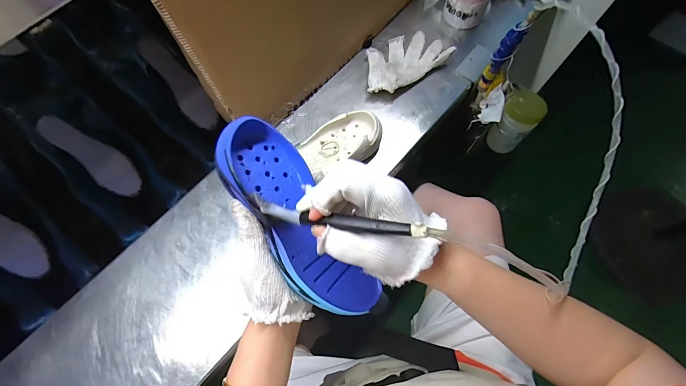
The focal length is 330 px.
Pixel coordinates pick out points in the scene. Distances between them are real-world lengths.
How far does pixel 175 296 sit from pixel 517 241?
126.1 cm

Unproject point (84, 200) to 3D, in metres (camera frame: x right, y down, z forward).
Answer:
(-0.474, 0.014, 0.601)

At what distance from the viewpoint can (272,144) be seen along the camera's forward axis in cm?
34.4

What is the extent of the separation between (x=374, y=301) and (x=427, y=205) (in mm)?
329

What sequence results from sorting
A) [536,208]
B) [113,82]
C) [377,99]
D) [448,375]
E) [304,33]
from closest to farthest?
[448,375]
[304,33]
[377,99]
[113,82]
[536,208]

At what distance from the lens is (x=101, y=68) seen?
2.326 ft

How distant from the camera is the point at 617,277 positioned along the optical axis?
48.92 inches

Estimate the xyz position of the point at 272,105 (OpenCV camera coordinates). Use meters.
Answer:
(-0.120, -0.150, 0.563)

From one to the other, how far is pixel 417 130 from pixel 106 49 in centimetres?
70.1

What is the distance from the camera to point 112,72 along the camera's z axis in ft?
2.330

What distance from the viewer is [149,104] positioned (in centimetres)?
66.9

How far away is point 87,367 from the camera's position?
472mm

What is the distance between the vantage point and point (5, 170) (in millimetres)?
616

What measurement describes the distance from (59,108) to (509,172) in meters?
1.328

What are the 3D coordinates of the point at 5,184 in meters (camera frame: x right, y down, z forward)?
(-0.632, -0.015, 0.614)

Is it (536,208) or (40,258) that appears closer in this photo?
(40,258)

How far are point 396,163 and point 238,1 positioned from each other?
1.119 feet

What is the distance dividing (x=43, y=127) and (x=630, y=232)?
72.27 inches

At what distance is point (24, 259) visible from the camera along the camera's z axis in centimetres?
55.4

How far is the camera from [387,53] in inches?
25.73

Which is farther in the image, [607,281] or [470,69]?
[607,281]

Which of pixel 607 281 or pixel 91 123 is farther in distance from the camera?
pixel 607 281

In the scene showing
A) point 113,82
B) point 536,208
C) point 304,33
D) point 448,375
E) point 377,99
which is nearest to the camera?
point 448,375
